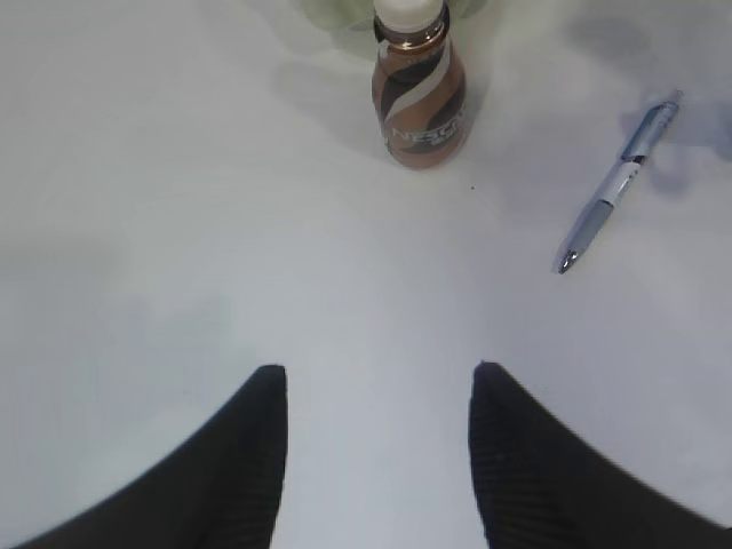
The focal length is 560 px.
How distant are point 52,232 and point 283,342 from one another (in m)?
0.205

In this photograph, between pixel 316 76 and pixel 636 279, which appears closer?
pixel 636 279

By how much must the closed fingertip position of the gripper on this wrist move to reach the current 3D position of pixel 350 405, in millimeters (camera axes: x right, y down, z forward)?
(-13, 68, 255)

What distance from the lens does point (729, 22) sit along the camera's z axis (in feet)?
1.296

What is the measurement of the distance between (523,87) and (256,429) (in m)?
0.372

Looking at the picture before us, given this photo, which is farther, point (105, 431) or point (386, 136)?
point (105, 431)

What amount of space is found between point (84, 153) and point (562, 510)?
466 mm

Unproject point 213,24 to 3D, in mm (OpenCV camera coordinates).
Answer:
(-124, -187, 457)

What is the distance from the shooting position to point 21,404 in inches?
16.17

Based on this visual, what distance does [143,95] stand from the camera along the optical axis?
0.452 metres

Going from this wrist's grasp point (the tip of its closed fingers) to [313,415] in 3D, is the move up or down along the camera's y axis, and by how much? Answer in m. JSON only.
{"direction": "down", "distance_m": 0.075}

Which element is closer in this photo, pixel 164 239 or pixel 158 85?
pixel 164 239

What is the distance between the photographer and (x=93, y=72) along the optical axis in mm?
464

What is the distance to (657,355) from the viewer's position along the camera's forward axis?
35.5cm

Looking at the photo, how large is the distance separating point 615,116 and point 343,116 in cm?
19.2

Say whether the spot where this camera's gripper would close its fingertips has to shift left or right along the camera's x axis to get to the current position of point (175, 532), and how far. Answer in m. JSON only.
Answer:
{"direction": "left", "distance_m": 0.024}

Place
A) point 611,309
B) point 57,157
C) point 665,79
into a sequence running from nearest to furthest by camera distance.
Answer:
1. point 611,309
2. point 665,79
3. point 57,157

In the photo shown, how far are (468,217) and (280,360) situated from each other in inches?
6.44

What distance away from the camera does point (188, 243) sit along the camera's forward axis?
418mm

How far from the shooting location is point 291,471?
1.221 feet

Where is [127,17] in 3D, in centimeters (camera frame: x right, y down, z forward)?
(-19.9, -19.8, 47.0)

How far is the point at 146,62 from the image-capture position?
45.8 centimetres

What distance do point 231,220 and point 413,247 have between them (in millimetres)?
137

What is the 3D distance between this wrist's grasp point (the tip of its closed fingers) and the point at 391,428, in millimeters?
261

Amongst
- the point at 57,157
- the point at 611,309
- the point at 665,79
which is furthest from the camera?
the point at 57,157

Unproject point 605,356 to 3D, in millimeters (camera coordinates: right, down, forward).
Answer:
(151, 64, 359)

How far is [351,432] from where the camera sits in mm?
372
